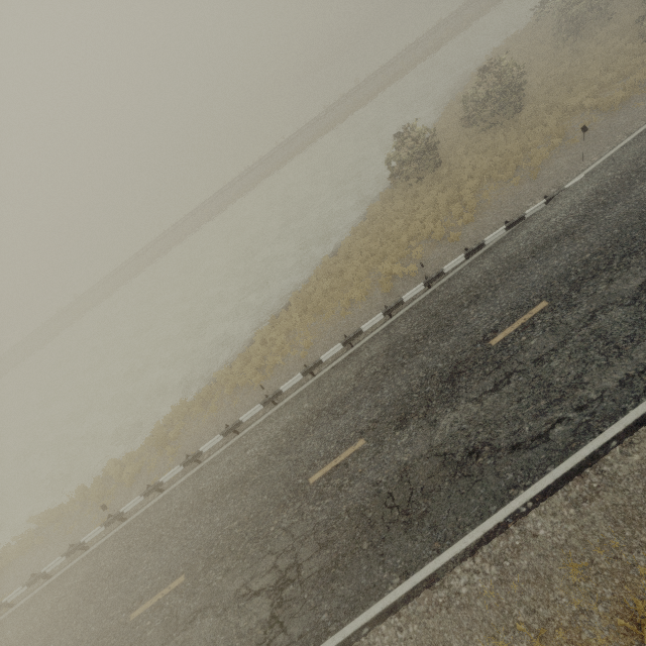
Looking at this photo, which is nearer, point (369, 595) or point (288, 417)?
point (369, 595)

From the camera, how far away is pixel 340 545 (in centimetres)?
898

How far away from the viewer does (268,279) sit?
71.3ft

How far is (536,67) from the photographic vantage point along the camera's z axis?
20406 mm

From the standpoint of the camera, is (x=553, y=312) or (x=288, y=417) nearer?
(x=553, y=312)

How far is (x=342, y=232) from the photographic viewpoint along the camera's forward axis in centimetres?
2052

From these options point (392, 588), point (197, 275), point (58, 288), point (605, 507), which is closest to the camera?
point (605, 507)

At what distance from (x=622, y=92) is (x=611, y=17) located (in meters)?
10.0

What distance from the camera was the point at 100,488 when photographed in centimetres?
1591

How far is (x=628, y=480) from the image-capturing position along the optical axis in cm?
722

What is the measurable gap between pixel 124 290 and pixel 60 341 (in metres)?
9.31

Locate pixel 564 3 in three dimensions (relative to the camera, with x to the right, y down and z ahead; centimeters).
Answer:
(1526, -2017, 2039)

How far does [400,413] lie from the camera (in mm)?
10484

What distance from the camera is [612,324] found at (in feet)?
29.9

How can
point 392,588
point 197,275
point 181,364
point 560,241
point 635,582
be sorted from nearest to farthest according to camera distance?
1. point 635,582
2. point 392,588
3. point 560,241
4. point 181,364
5. point 197,275

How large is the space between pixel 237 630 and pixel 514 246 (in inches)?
610

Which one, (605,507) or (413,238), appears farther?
(413,238)

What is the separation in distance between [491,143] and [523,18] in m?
21.6
